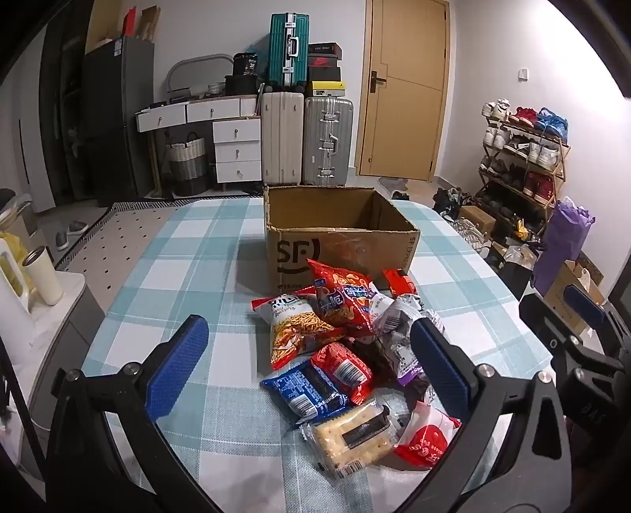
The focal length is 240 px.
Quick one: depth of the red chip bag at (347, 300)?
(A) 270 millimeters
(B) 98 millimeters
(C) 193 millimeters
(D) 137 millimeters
A
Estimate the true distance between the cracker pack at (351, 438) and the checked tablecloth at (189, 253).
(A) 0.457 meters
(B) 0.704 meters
A
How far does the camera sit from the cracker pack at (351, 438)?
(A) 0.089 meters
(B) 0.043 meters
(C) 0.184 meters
C
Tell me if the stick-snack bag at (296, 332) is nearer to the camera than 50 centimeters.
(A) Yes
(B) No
A
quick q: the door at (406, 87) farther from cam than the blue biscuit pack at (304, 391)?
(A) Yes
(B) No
A
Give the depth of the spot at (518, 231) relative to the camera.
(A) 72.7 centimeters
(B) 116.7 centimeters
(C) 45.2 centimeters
B
